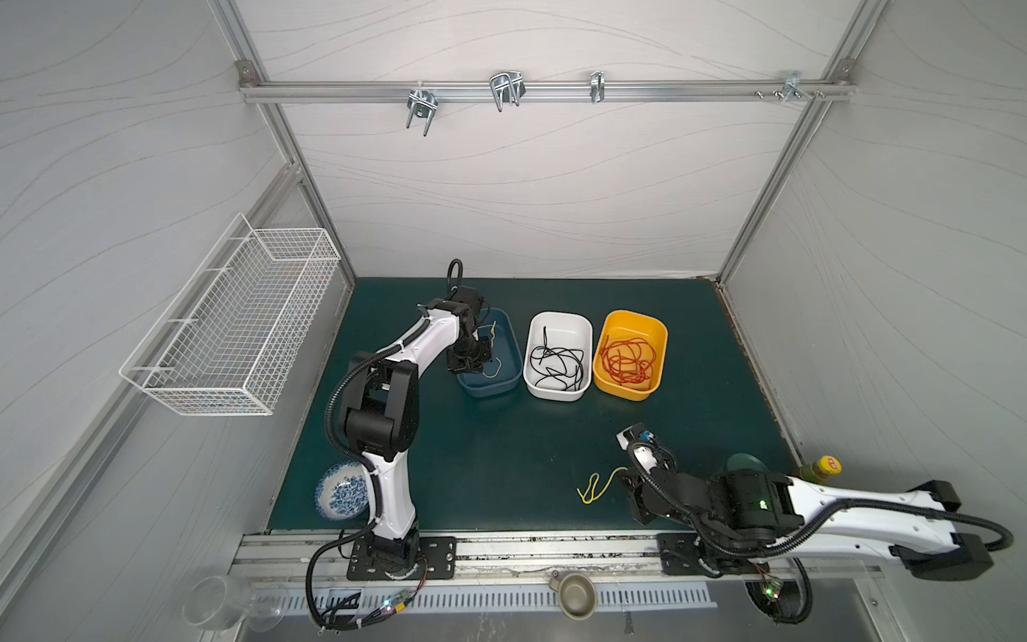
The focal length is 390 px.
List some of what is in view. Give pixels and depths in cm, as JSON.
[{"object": "black cable", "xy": [563, 367], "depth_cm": 102.9}, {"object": "yellow cable on mat", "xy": [600, 474], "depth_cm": 69.9}, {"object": "red cables in yellow bin", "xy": [630, 360], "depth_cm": 104.4}, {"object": "aluminium base rail", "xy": [605, 555], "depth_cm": 76.3}, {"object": "yellow plastic bin", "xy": [629, 359], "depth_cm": 104.5}, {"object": "clear glass cup", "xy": [262, 607], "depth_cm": 68.0}]
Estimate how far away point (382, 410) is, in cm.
53.1
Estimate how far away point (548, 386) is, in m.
0.983
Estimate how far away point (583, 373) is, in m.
1.015
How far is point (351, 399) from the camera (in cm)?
52.9
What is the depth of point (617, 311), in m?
1.066
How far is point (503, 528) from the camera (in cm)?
78.7
